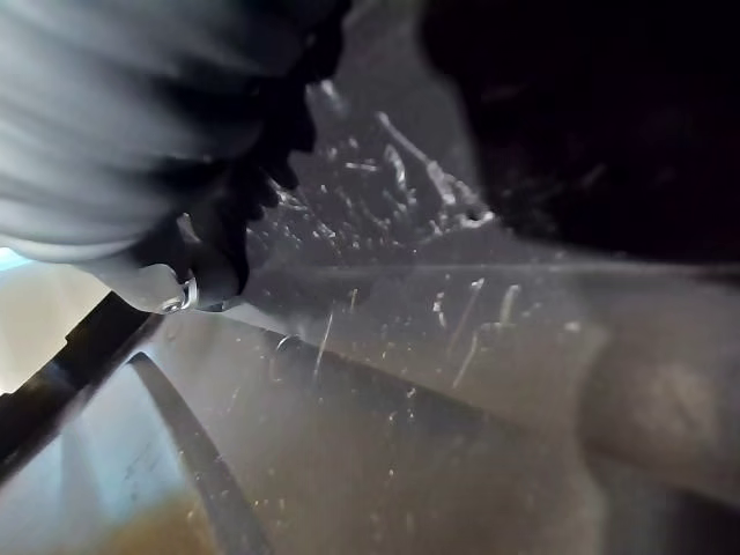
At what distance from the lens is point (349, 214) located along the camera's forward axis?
78 millimetres

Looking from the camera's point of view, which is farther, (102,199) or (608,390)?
(102,199)

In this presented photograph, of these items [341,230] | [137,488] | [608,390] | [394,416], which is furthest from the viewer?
[137,488]

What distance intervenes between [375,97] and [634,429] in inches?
2.31

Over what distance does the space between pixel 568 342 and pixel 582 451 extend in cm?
1.2

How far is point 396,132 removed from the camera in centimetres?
6.4

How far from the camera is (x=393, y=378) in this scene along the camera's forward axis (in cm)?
6.1

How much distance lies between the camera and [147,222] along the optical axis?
0.251 ft

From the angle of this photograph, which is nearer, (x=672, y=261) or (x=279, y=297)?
(x=672, y=261)

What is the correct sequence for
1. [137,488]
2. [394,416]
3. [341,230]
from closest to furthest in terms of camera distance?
[394,416] → [341,230] → [137,488]

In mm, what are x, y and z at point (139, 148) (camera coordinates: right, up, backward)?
(-36, 24, -61)

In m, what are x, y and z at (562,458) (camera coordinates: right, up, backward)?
(0.021, -0.017, -0.037)

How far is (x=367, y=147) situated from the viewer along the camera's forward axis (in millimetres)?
69

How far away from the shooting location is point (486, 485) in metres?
0.043

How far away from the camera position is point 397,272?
0.068 metres

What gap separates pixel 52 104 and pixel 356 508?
0.076 metres

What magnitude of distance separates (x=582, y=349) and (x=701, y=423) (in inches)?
0.45

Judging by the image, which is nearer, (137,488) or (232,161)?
(232,161)

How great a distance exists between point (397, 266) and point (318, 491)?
0.146ft

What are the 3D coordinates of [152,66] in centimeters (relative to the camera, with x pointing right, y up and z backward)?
(-2.8, 3.2, -5.1)

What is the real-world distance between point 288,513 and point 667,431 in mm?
64

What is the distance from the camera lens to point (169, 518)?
3.70 inches

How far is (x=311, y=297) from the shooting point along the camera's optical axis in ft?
0.300
